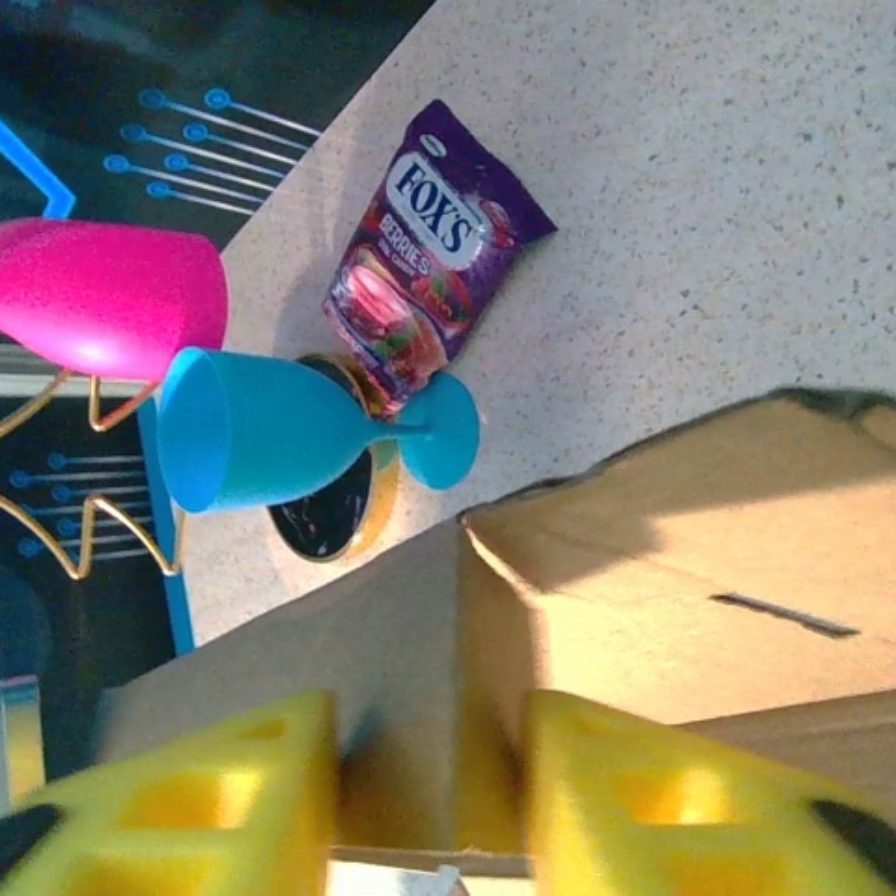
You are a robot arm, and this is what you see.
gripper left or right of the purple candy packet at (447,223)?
Left
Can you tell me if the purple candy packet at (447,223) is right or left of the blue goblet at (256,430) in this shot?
Right
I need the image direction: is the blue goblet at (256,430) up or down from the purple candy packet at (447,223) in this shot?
Down
